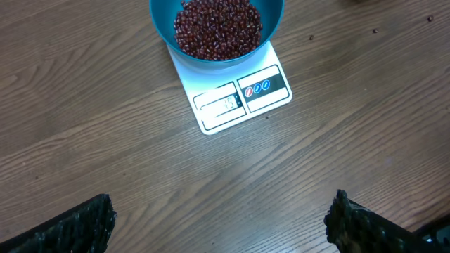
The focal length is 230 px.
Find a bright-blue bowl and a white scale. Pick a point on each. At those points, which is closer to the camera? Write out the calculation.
Bright-blue bowl: pixel (271, 20), depth ≈ 31.5 cm
White scale: pixel (235, 92), depth ≈ 35.3 cm
Compare the depths: 31.5 < 35.3
Closer: bright-blue bowl
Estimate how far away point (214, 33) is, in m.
0.33
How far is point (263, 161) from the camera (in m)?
0.36
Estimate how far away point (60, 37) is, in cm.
38.4
